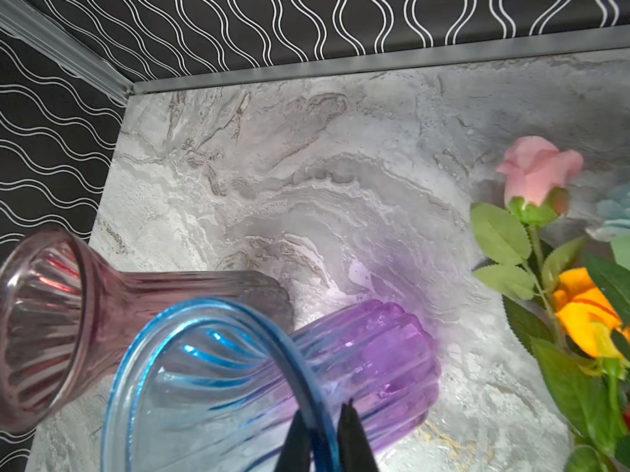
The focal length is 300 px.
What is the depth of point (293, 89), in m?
0.40
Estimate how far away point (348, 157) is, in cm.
35.2
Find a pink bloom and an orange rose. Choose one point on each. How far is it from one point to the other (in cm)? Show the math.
Pink bloom: at (537, 168), depth ≈ 23.4 cm
Orange rose: at (586, 313), depth ≈ 21.0 cm
Gap in the image plane ≈ 10.2 cm
Depth gap = 23.4 − 21.0 = 2.4 cm
Straight-line distance = √(gap in the image plane² + depth gap²) = √(10.2² + 2.4²) = 10.5 cm
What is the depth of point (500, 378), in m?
0.26
